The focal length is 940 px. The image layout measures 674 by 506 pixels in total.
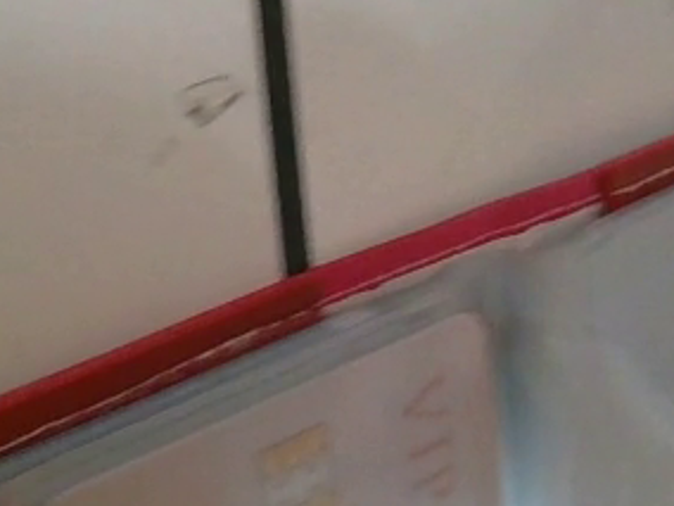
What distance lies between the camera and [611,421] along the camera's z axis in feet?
0.396

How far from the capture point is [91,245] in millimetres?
87

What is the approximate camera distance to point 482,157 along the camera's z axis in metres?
0.116

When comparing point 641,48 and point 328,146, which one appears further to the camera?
point 641,48

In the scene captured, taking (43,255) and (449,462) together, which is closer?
(43,255)

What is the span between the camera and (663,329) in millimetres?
137

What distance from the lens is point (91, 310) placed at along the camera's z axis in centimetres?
8.8

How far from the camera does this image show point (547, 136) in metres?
0.122

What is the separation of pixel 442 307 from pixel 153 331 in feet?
0.118

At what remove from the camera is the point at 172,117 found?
0.297 feet

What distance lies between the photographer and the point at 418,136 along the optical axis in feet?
0.359

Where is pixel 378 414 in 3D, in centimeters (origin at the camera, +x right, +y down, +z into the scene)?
(0.5, 1.8, 10.6)

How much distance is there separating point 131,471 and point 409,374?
35 millimetres

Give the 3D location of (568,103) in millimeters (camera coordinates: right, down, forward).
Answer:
(29, -19, 124)

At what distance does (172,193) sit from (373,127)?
26mm

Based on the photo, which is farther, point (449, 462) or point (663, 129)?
point (663, 129)
